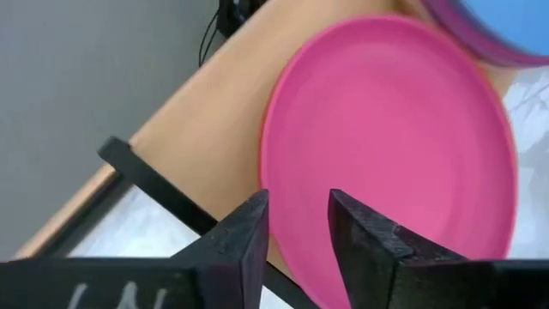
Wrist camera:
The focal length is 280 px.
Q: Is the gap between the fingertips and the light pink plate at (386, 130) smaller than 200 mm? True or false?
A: true
